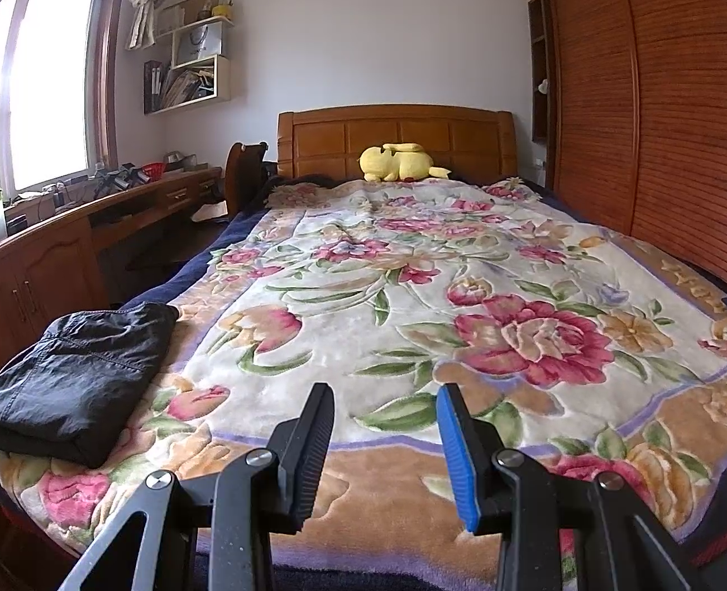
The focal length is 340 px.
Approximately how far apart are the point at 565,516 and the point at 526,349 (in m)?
0.435

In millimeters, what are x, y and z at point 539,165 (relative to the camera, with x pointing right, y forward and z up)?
(1097, 1872, 843)

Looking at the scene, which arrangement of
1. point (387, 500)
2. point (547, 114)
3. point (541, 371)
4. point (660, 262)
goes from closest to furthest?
point (387, 500) < point (541, 371) < point (660, 262) < point (547, 114)

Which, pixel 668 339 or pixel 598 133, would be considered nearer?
pixel 668 339

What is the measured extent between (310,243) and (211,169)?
4.282 ft

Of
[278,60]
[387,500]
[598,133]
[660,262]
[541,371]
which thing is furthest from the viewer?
[278,60]

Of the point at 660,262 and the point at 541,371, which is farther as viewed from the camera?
the point at 660,262

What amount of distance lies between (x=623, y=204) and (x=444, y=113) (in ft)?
3.793

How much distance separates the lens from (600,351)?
0.421 meters

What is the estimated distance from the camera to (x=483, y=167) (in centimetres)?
183.2

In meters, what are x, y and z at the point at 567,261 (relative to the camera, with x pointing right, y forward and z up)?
(0.518, 0.767, 0.091)

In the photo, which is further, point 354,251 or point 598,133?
point 598,133

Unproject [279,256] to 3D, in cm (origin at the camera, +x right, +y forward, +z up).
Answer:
(-22.2, 88.9, 10.3)

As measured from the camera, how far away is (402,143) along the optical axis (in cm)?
180.9

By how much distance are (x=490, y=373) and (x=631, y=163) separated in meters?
1.123

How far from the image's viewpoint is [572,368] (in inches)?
15.58

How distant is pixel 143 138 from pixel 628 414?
2363mm

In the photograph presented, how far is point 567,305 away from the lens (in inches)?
21.93

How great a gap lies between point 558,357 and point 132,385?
1.916 ft

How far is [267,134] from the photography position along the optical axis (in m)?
1.875

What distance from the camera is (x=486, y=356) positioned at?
446mm

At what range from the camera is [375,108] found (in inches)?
69.33

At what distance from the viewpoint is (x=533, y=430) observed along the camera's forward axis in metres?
0.306
